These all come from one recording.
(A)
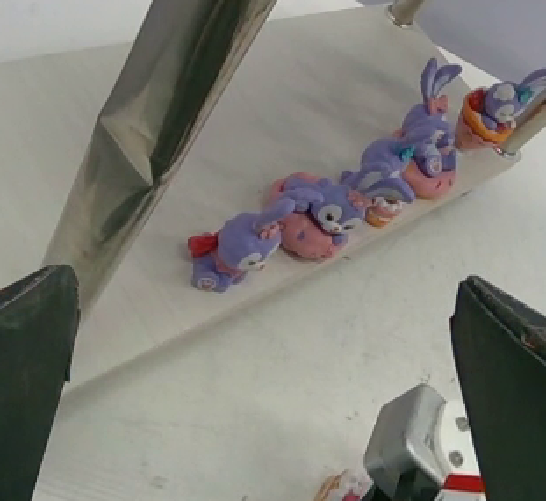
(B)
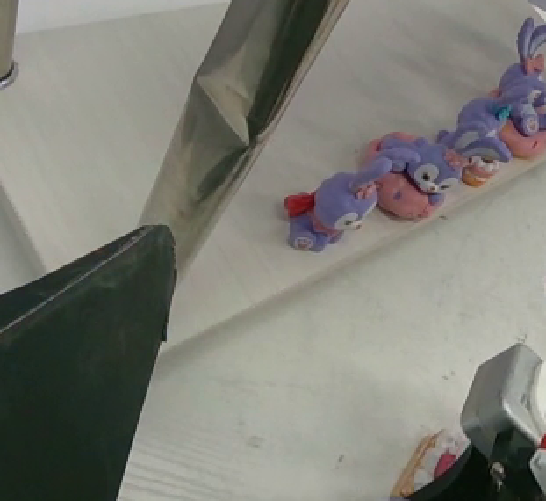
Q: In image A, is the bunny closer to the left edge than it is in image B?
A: Yes.
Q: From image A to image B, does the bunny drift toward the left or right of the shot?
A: Right.
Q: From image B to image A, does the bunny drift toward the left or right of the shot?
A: Left.
